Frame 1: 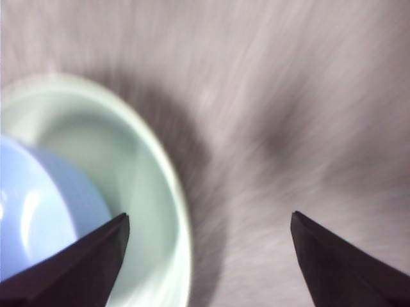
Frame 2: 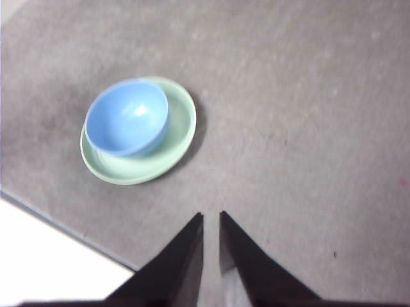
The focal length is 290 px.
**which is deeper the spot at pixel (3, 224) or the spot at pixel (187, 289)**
The spot at pixel (3, 224).

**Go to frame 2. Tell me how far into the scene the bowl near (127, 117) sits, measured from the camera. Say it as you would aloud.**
Fifty centimetres.

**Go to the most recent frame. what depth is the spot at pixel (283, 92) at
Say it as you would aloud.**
Forty-eight centimetres.

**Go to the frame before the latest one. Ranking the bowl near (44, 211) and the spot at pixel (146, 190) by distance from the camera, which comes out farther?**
The bowl near (44, 211).

